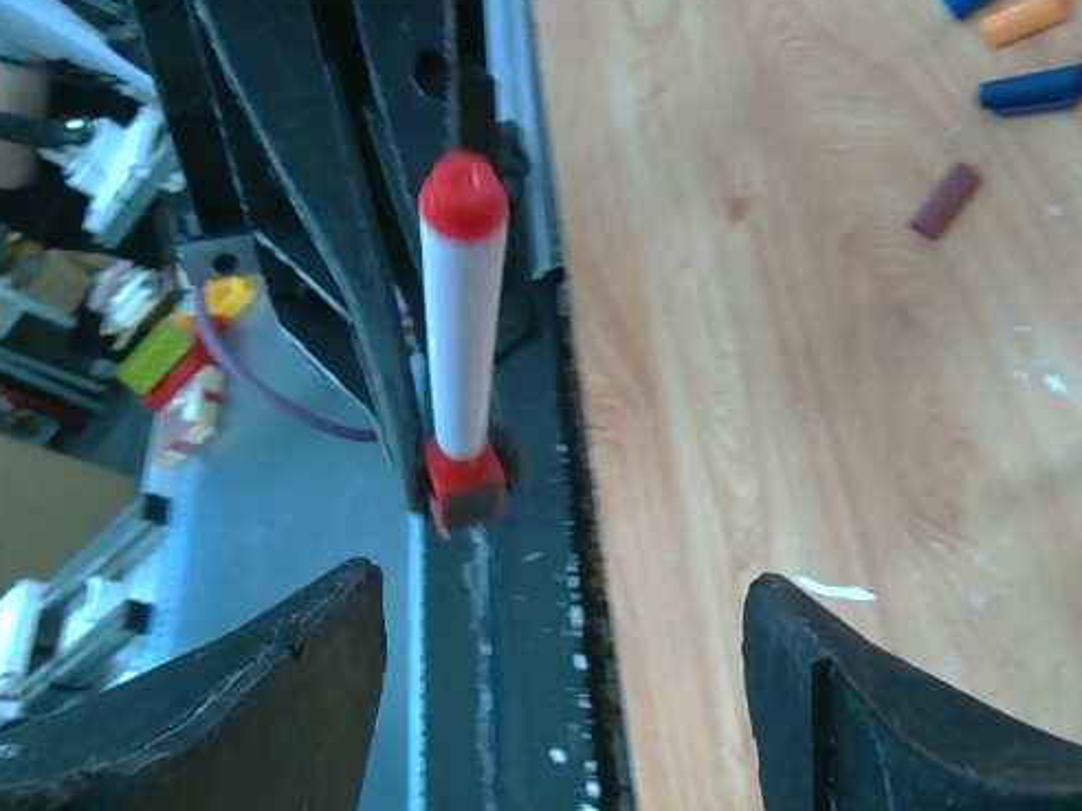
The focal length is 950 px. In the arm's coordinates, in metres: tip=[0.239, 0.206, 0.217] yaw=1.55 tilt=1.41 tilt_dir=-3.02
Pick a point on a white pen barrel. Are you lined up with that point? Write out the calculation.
White pen barrel: at (462, 192)
Where the gripper would land if lowered vertically: (1025, 771)
Offset right in the image: about 0.035 m (measured parallel to the ground, though from here the point appears left of the landing spot)
Offset up in the image: about 0.022 m
Image right, in the arm's axes = (cos(yaw), sin(yaw)) = (cos(1.55), sin(1.55)) = (0.021, 1.000)
Image up, in the arm's axes = (-sin(yaw), cos(yaw)) = (-1.000, 0.021)
Move = offset right * image right + offset up * image up = 0.035 * (0.021, 1.000) + 0.022 * (-1.000, 0.021) = (-0.021, 0.035) m
Target = tip + move = (0.239, 0.206) + (-0.021, 0.035) = (0.218, 0.241) m
Length of the move = sqrt((-0.021)^2 + 0.035^2) = 0.041 m
Lined up (within 0.02 m)? 0.041 >= 0.02, so no
